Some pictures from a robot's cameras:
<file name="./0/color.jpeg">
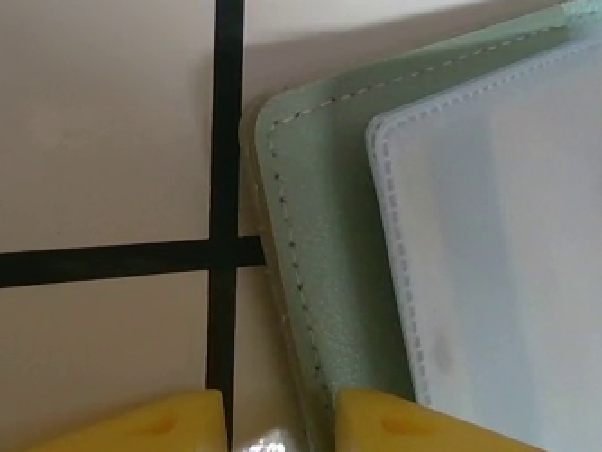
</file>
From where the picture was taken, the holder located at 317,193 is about 9.2 centimeters away.
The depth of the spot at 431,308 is 9.7 centimeters.
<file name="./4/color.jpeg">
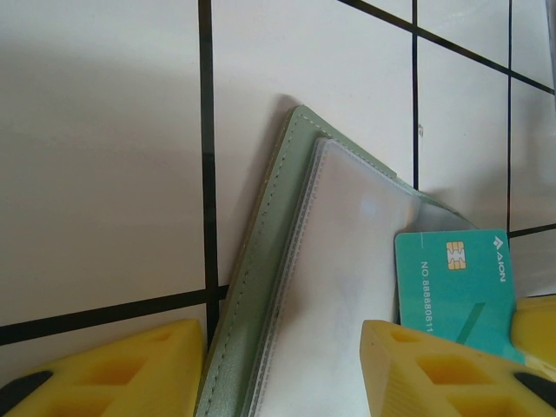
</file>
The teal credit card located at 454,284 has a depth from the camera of 13.7 centimeters.
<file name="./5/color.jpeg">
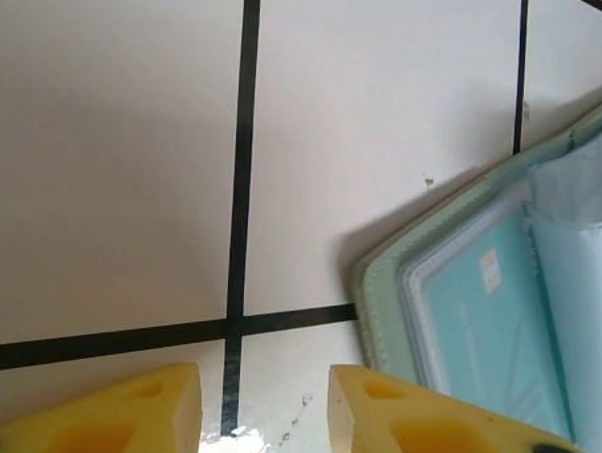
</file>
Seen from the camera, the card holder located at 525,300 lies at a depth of 15.8 centimeters.
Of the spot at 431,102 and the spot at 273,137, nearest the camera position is the spot at 273,137.
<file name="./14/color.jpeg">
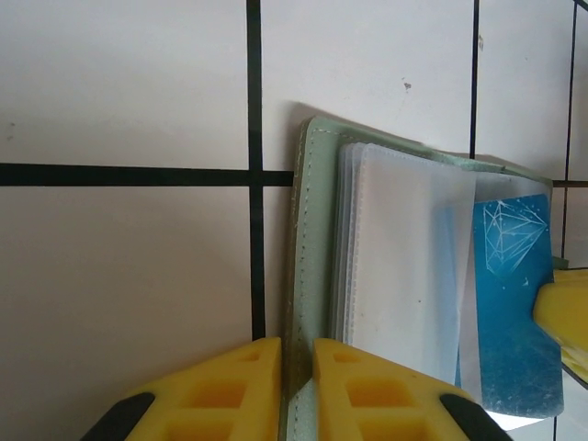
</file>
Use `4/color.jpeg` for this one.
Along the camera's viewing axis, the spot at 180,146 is 9.2 centimeters out.
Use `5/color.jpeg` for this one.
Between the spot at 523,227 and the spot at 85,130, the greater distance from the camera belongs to the spot at 523,227.
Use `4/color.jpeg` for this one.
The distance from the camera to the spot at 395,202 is 13.5 centimeters.
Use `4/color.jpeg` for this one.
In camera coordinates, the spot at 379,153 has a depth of 13.9 centimeters.
